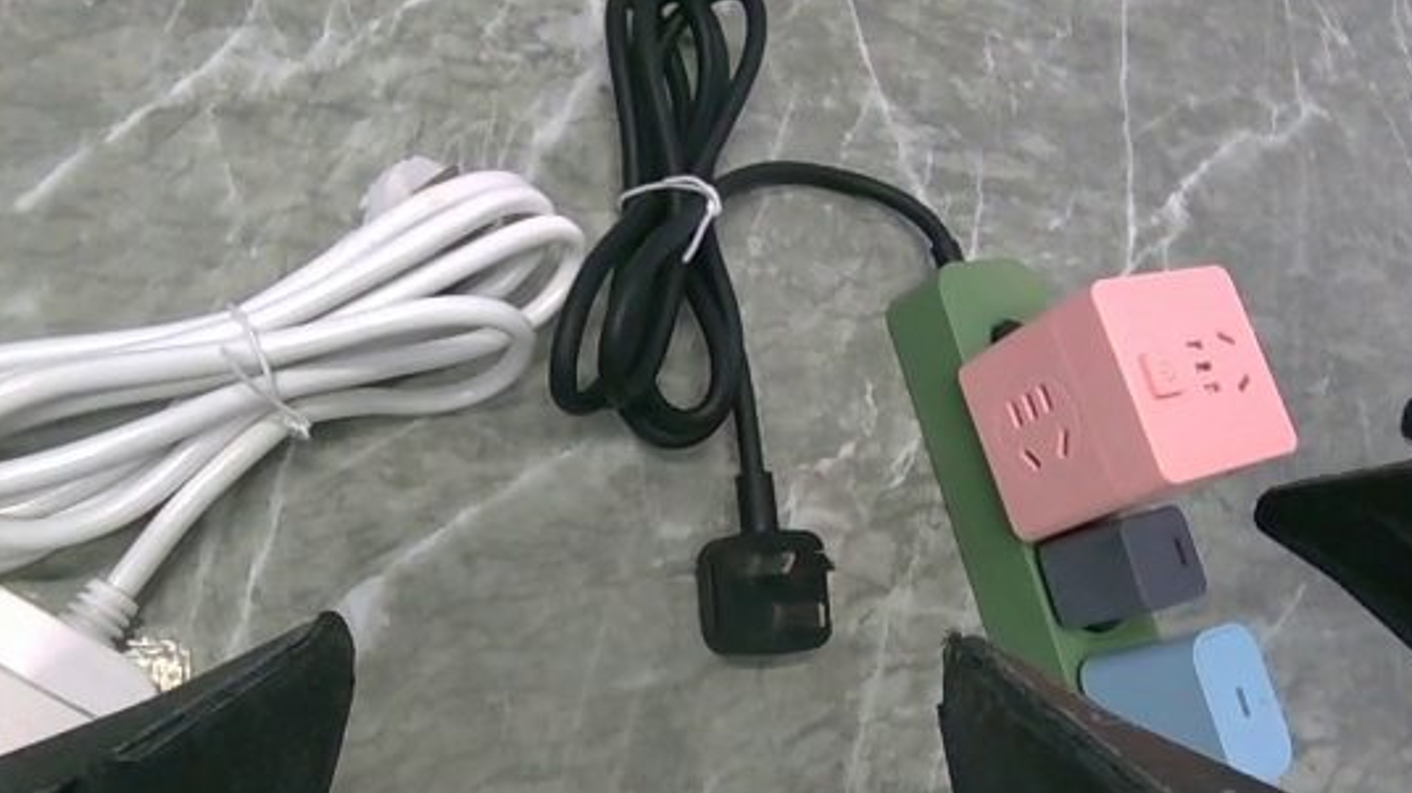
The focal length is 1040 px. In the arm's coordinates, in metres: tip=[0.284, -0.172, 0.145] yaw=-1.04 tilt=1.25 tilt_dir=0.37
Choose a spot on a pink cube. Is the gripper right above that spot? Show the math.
Pink cube: at (1128, 401)
Spot straight below the gripper: (441, 747)
Error right in the image ~ 0.151 m
Error up in the image ~ 0.090 m
Image right, in the arm's axes = (cos(yaw), sin(yaw)) = (cos(-1.04), sin(-1.04)) = (0.506, -0.862)
Image up, in the arm's axes = (-sin(yaw), cos(yaw)) = (0.862, 0.506)
Move = error right * image right + error up * image up = 0.151 * (0.506, -0.862) + 0.090 * (0.862, 0.506) = (0.154, -0.085) m
Target = tip + move = (0.284, -0.172) + (0.154, -0.085) = (0.438, -0.257) m
Distance to move = sqrt(0.154**2 + (-0.085)**2) = 0.176 m
Lined up (within 0.02 m)? 0.176 >= 0.02, so no
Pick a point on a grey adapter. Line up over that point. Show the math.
Grey adapter: at (1128, 567)
Spot straight below the gripper: (441, 747)
Error right in the image ~ 0.173 m
Error up in the image ~ 0.054 m
Image right, in the arm's axes = (cos(yaw), sin(yaw)) = (cos(-1.04), sin(-1.04)) = (0.506, -0.862)
Image up, in the arm's axes = (-sin(yaw), cos(yaw)) = (0.862, 0.506)
Move = error right * image right + error up * image up = 0.173 * (0.506, -0.862) + 0.054 * (0.862, 0.506) = (0.134, -0.122) m
Target = tip + move = (0.284, -0.172) + (0.134, -0.122) = (0.418, -0.294) m
Distance to move = sqrt(0.134**2 + (-0.122)**2) = 0.181 m
Lined up before the move (within 0.02 m)? 0.181 >= 0.02, so no
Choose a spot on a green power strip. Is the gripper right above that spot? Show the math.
Green power strip: at (965, 338)
Spot straight below the gripper: (441, 747)
Error right in the image ~ 0.149 m
Error up in the image ~ 0.136 m
Image right, in the arm's axes = (cos(yaw), sin(yaw)) = (cos(-1.04), sin(-1.04)) = (0.506, -0.862)
Image up, in the arm's axes = (-sin(yaw), cos(yaw)) = (0.862, 0.506)
Move = error right * image right + error up * image up = 0.149 * (0.506, -0.862) + 0.136 * (0.862, 0.506) = (0.193, -0.060) m
Target = tip + move = (0.284, -0.172) + (0.193, -0.060) = (0.477, -0.232) m
Distance to move = sqrt(0.193**2 + (-0.060)**2) = 0.202 m
Lined up (within 0.02 m)? 0.202 >= 0.02, so no
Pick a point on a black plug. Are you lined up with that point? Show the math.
Black plug: at (767, 596)
Spot straight below the gripper: (441, 747)
Error right in the image ~ 0.082 m
Error up in the image ~ 0.045 m
Image right, in the arm's axes = (cos(yaw), sin(yaw)) = (cos(-1.04), sin(-1.04)) = (0.506, -0.862)
Image up, in the arm's axes = (-sin(yaw), cos(yaw)) = (0.862, 0.506)
Move = error right * image right + error up * image up = 0.082 * (0.506, -0.862) + 0.045 * (0.862, 0.506) = (0.080, -0.048) m
Target = tip + move = (0.284, -0.172) + (0.080, -0.048) = (0.364, -0.220) m
Distance to move = sqrt(0.080**2 + (-0.048)**2) = 0.093 m
Lined up (within 0.02 m)? 0.093 >= 0.02, so no
